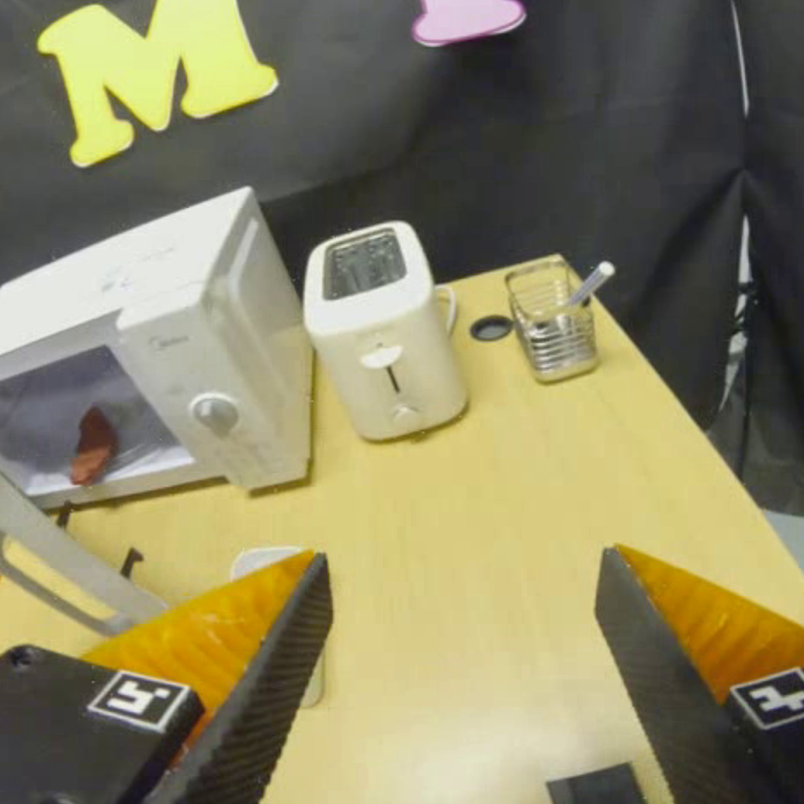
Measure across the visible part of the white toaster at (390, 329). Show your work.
Physical size ≈ 13.8 cm
Opposite edges: (316, 351), (453, 312)
Size in the image = √((453 − 316)² + (351 − 312)²) = 142 px
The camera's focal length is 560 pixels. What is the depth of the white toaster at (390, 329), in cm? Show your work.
Depth = focal length × physical size ÷ size in the image = 560 × 13.8 ÷ 142 = 54.4 cm
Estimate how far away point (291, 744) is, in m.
0.306
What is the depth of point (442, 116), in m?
0.814
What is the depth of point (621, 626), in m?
0.113
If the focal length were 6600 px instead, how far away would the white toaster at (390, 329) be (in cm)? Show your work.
Depth = focal length × physical size ÷ size in the image = 6600 × 13.8 ÷ 142 = 641.4 cm
